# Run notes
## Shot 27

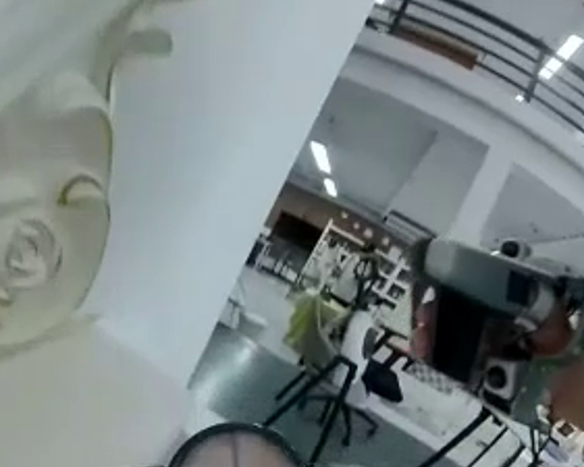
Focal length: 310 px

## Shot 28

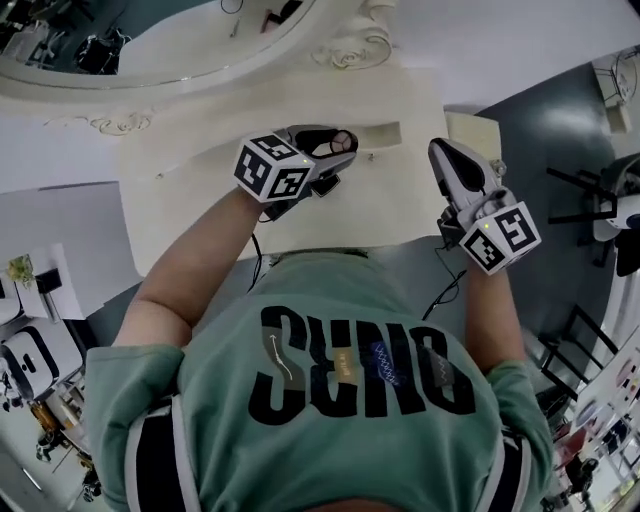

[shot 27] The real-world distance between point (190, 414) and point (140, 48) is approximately 0.28 metres.
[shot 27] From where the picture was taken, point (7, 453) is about 0.10 metres away.
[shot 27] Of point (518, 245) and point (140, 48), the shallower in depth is point (140, 48).
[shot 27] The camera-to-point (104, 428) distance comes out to 0.16 metres.
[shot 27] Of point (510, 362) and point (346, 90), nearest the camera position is point (510, 362).
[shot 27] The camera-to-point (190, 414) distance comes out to 0.23 metres.
